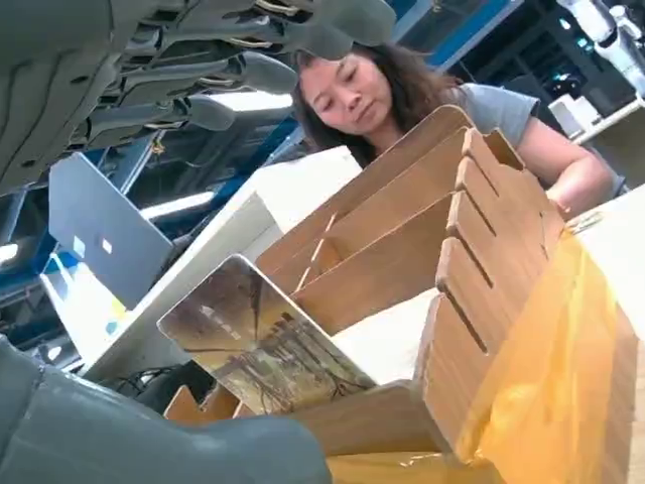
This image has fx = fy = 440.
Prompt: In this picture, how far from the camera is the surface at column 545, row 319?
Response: approx. 15.2cm

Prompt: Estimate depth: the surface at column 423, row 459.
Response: approx. 10.6cm

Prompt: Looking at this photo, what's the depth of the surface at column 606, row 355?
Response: approx. 17.2cm

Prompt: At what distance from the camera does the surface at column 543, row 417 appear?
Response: approx. 12.0cm

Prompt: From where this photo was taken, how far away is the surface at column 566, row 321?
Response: approx. 16.4cm

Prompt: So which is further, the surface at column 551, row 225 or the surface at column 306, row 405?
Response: the surface at column 551, row 225

